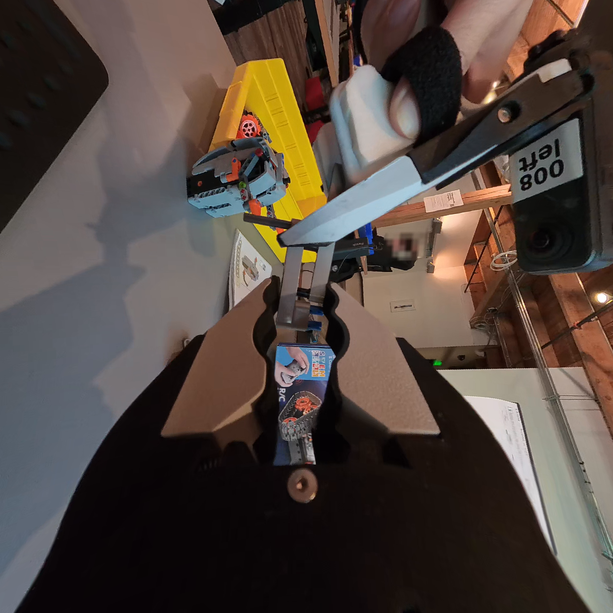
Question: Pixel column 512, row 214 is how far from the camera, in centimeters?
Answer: 481.1 cm.

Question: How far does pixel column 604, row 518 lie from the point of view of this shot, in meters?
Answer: 2.978 m.

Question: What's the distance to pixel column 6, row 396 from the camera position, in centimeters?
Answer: 15.9 cm.

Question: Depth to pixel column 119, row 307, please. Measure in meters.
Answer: 0.231 m.

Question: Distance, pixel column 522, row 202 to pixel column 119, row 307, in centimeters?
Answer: 31.9 cm.

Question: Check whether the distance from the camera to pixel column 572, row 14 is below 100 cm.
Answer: No.

